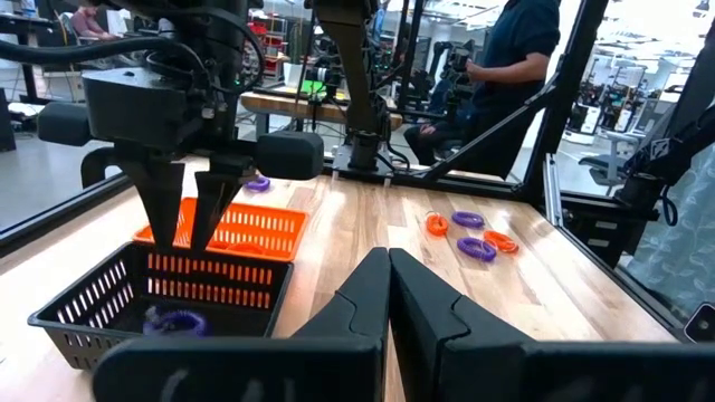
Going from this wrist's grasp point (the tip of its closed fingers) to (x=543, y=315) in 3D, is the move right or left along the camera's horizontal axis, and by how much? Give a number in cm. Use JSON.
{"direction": "right", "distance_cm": 20.1}

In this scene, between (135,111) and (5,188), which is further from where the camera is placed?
(5,188)

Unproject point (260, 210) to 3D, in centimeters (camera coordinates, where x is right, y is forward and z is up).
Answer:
(-12.1, 43.9, -0.7)

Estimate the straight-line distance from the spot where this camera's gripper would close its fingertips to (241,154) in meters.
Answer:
0.19

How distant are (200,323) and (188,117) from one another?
0.614ft

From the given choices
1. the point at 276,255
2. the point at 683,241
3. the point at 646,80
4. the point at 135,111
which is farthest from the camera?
the point at 646,80

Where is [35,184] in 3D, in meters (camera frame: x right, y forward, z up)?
(-1.766, 1.941, 0.110)

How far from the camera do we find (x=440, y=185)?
2.532ft

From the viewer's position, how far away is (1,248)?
37.9 centimetres

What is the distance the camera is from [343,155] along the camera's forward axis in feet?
2.60

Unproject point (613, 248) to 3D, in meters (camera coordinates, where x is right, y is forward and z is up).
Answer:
(0.521, 0.736, -0.089)

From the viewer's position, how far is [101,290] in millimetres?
299

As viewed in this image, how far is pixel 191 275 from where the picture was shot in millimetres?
342

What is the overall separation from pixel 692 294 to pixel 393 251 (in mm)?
1725

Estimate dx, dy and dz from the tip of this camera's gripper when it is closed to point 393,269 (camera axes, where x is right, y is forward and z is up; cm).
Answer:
(-0.2, -2.0, 0.3)

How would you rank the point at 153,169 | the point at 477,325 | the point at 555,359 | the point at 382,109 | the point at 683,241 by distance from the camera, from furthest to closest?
the point at 683,241, the point at 382,109, the point at 153,169, the point at 477,325, the point at 555,359

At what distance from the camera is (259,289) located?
347 mm

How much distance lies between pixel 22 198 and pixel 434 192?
6.976 feet

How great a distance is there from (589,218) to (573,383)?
0.82m

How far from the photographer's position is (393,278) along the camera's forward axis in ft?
0.28

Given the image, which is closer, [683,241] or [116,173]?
[116,173]

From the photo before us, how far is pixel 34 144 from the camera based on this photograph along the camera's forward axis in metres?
2.55

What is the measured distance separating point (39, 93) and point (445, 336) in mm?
4036

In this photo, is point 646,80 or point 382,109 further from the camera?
point 646,80

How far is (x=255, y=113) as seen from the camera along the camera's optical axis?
142.9 centimetres

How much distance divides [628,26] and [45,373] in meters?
4.10

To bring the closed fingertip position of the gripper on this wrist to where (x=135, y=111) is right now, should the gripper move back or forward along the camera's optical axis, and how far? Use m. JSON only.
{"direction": "forward", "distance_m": 0.090}
